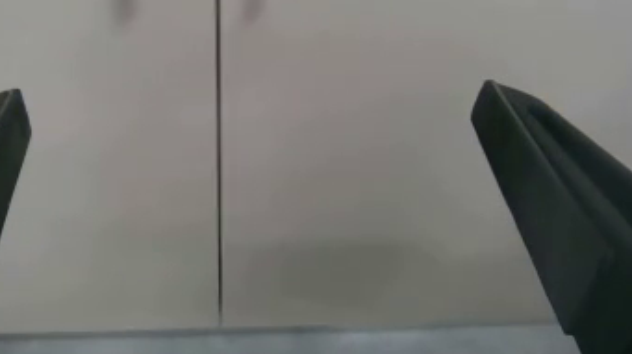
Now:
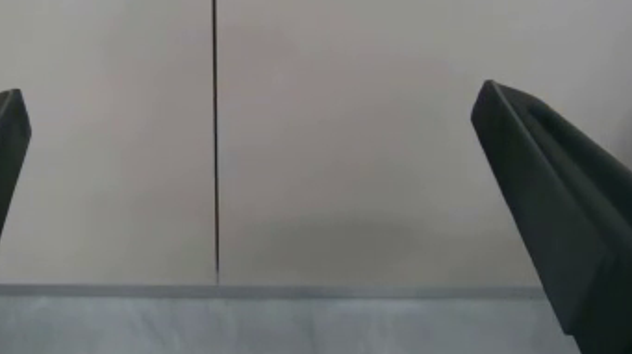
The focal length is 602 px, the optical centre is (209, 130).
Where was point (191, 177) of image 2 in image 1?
[192, 221]
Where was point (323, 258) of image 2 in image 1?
[330, 296]
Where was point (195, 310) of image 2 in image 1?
[194, 347]
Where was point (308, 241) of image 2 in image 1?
[315, 280]
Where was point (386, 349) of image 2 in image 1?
out of view
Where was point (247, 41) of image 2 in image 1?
[254, 83]
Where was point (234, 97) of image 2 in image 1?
[239, 140]
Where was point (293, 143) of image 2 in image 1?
[301, 185]
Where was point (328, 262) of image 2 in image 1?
[336, 299]
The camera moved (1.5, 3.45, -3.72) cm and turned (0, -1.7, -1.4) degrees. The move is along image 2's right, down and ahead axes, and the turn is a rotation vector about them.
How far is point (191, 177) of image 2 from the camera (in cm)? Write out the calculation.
Same point in image 1: (192, 221)
Lens distortion: small
Corrected for the turn = (192, 221) rotated by (0, 1.7, 1.4) degrees = (208, 221)
Parallax in y = 221 - 177 = 44 px
Pixels from centre = 221 - 130 = 91 px
Depth = (focal length · move down - pixels from centre · move ahead) / parallax = (602 · 3.45 - 91 · (-3.72)) / 44 = (2076.9 - (-338.52)) / 44 = 2415.42 / 44 = 54.9 cm
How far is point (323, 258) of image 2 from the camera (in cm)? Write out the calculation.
Same point in image 1: (330, 296)
Lens distortion: small
Corrected for the turn = (330, 296) rotated by (0, 1.7, 1.4) degrees = (345, 300)
Parallax in y = 300 - 258 = 42 px
Pixels from centre = 300 - 130 = 170 px
Depth = (focal length · move down - pixels from centre · move ahead) / parallax = (602 · 3.45 - 170 · (-3.72)) / 42 = (2076.9 - (-632.4)) / 42 = 2709.3 / 42 = 64.5 cm
